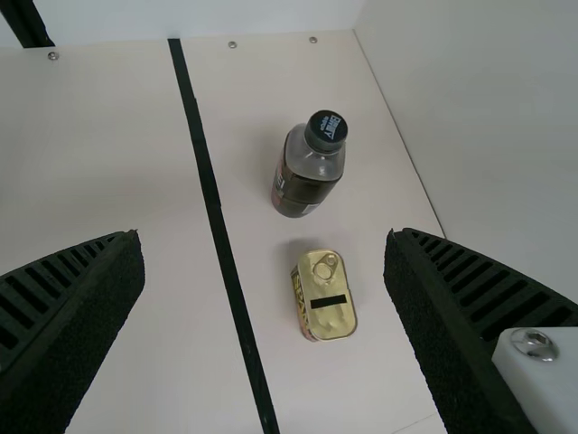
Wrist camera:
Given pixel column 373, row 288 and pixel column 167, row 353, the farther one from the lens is pixel column 373, row 288.
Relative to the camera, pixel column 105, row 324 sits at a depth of 90 mm.
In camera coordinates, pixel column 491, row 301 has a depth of 77 mm.
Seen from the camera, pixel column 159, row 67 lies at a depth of 524 mm.
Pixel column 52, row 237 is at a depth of 408 mm.
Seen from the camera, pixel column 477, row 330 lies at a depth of 71 mm.
